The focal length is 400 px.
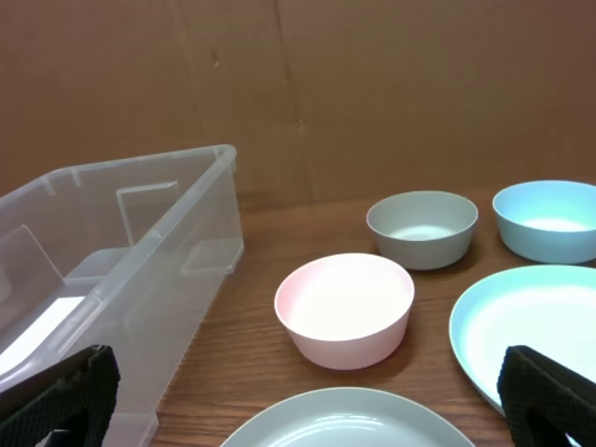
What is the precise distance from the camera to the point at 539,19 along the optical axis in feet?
1.578

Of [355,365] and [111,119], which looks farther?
[111,119]

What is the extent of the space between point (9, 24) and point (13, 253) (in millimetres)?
363

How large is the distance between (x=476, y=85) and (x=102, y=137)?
1.844 feet

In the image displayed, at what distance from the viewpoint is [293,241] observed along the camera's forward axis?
21.40 inches

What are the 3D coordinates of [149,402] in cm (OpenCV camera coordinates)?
(-11.4, 13.9, 31.2)

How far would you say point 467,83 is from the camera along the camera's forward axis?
1.736 ft

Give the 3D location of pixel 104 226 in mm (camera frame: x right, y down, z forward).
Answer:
(-272, 4, 571)

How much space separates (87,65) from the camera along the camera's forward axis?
0.590 meters

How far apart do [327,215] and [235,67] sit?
246 millimetres

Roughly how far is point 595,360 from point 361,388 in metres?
0.173

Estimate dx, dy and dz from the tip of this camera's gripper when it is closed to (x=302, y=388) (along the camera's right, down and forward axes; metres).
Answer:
(0.003, 0.097, 0.227)

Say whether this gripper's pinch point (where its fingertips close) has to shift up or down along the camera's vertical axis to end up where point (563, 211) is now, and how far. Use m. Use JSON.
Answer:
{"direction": "up", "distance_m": 0.048}

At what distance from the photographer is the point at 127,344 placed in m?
0.280

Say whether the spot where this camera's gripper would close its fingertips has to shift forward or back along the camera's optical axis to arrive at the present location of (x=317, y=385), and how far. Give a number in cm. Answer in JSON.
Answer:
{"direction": "forward", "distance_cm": 22.7}

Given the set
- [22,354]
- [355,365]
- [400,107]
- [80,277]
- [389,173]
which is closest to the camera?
[355,365]

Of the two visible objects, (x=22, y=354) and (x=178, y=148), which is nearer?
(x=22, y=354)

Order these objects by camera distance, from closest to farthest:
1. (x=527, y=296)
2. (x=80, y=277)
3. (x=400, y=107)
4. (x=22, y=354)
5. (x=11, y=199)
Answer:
(x=527, y=296), (x=22, y=354), (x=11, y=199), (x=80, y=277), (x=400, y=107)

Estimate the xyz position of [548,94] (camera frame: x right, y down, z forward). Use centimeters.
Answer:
(33.0, -16.9, 52.1)

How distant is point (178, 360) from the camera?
0.363 m

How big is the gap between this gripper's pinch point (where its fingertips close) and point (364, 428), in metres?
0.215

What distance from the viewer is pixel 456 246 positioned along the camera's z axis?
1.357 ft

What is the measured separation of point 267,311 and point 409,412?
0.187m

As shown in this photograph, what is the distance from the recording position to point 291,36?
532 mm

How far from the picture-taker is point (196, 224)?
38.7cm

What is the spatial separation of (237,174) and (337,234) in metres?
0.202

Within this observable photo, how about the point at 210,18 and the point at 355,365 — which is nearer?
the point at 355,365
